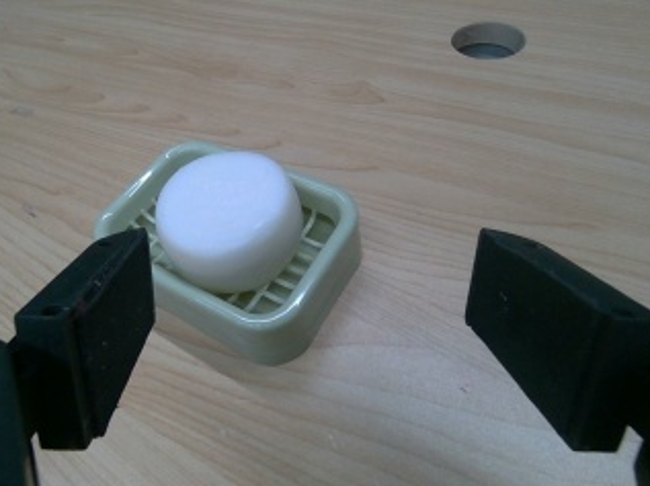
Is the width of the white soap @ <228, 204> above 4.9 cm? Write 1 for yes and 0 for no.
1
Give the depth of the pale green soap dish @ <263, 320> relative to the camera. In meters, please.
Maybe 0.18 m.
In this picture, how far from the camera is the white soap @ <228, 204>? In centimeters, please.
19 cm.
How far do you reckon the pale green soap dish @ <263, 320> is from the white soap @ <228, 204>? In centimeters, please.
About 5 cm apart.
